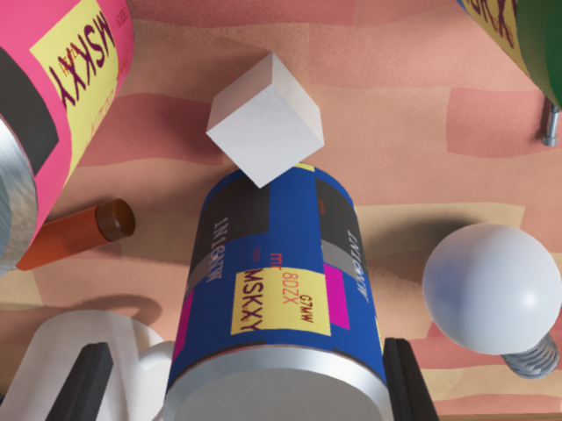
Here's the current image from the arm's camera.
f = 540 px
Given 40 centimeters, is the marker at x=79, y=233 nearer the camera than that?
Yes.
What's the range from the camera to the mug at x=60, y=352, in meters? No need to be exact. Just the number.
0.27
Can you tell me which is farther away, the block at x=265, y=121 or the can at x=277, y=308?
block
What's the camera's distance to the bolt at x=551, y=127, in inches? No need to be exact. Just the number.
9
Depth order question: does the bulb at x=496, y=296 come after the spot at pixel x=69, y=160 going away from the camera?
Yes.
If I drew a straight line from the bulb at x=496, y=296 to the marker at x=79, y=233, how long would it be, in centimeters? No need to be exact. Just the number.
18
